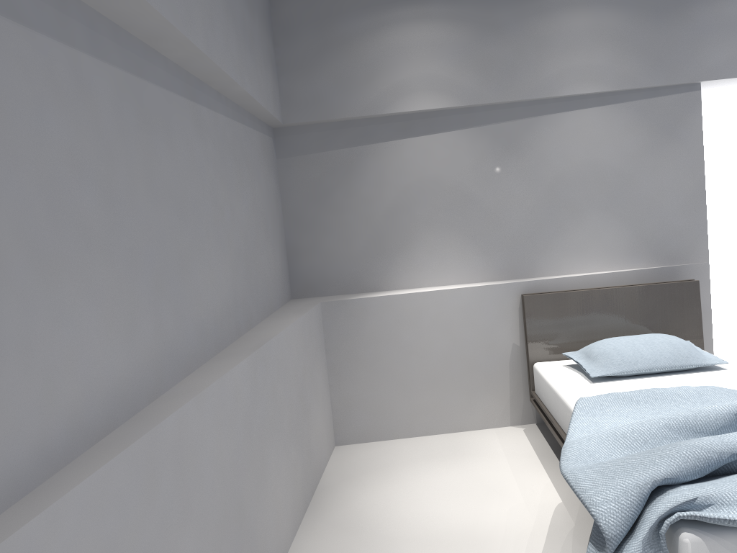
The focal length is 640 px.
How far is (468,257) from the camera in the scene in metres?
4.06

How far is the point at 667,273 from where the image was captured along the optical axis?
3.97 m

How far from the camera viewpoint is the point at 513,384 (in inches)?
156

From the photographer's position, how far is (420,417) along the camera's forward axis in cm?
395

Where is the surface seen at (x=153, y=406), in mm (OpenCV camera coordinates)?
(-611, 369, 1814)

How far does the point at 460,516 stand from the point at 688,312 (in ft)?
6.38

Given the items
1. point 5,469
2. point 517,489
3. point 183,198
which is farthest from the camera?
point 517,489

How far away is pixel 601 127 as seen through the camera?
12.9ft

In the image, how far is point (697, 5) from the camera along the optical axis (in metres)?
3.81

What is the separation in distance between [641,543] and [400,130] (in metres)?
2.83

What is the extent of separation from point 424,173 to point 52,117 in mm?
2792

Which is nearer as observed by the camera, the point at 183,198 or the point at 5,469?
the point at 5,469

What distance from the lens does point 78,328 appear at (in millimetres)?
1492

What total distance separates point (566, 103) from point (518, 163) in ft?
1.53

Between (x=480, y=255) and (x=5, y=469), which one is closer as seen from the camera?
(x=5, y=469)

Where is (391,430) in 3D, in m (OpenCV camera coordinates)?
(0.14, 0.95, 3.95)

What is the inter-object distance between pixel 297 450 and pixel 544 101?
2546 mm

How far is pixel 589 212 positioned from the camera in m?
3.99

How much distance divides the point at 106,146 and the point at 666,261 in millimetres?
3434

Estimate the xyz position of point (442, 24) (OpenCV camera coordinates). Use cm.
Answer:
(45, -152, 386)

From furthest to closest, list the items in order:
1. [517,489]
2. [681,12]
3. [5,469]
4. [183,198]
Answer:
[681,12]
[517,489]
[183,198]
[5,469]

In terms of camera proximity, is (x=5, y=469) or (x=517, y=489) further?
(x=517, y=489)

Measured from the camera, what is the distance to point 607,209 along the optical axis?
3980 mm
